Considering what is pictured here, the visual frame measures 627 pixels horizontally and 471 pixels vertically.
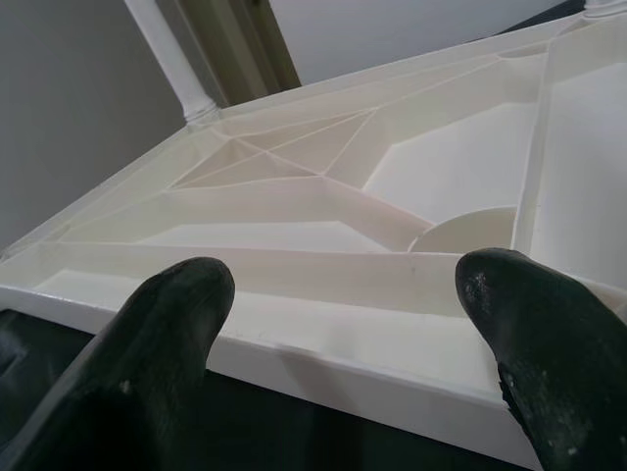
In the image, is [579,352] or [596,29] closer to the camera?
[579,352]

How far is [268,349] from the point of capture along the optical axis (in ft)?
0.433

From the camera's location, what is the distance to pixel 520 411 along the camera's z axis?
2.88 inches

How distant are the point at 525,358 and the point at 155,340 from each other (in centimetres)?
6.5

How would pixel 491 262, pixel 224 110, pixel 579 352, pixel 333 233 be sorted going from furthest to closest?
pixel 224 110 → pixel 333 233 → pixel 491 262 → pixel 579 352

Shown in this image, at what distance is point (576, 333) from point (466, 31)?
457 mm

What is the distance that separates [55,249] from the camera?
11.66 inches

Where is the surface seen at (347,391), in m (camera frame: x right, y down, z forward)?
(0.010, 0.048, 0.119)

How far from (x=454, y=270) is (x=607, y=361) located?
0.061 meters

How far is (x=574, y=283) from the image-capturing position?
73 mm

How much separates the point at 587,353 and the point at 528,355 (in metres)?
0.011

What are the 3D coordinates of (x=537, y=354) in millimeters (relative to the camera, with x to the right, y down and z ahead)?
(39, 22, 69)

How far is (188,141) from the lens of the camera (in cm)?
42.2

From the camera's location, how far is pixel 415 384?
9.9cm

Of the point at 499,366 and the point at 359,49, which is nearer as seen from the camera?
the point at 499,366

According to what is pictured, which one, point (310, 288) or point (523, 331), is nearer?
point (523, 331)

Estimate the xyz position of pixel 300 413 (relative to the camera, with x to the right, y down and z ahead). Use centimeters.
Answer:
(-0.5, 6.6, 14.2)

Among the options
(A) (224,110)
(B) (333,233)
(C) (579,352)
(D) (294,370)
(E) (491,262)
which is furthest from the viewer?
(A) (224,110)

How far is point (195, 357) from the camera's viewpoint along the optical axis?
0.077 m

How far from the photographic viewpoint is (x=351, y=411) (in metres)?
0.126

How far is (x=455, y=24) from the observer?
433 millimetres

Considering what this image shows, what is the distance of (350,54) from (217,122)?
0.590 ft
